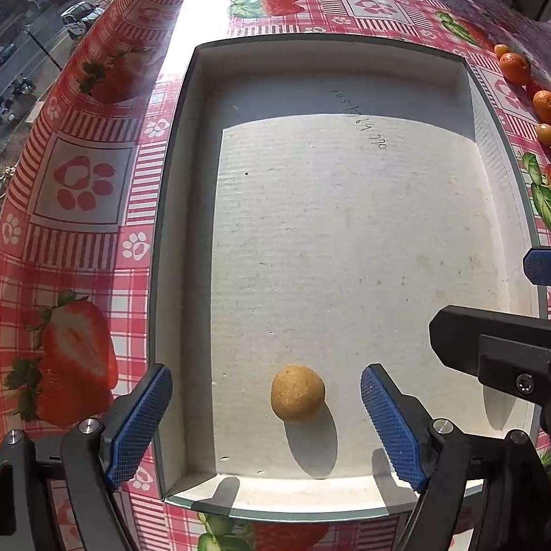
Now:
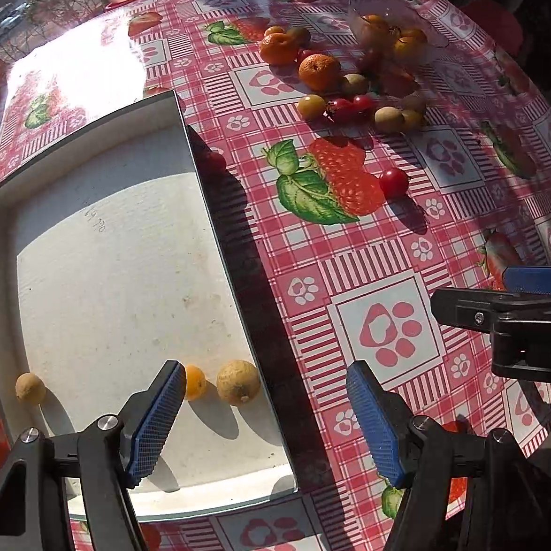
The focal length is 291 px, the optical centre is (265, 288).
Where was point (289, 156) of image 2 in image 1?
[536, 169]
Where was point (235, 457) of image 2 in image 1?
hidden
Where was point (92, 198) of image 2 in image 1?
[364, 109]
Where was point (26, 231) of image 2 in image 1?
[247, 106]
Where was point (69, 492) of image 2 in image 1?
[204, 470]
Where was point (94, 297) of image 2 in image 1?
[367, 217]
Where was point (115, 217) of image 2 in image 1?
[398, 141]
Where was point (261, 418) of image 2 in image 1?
[498, 400]
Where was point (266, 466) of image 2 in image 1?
hidden
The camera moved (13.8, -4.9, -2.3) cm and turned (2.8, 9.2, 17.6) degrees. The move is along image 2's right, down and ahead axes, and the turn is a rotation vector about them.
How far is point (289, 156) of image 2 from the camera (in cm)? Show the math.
In image 1: (536, 169)
Lens distortion: too large to triangulate
Depth by eye ≈ 20.2 cm
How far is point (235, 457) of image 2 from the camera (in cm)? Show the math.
In image 1: hidden, so can't triangulate
Depth by eye ≈ 16.3 cm
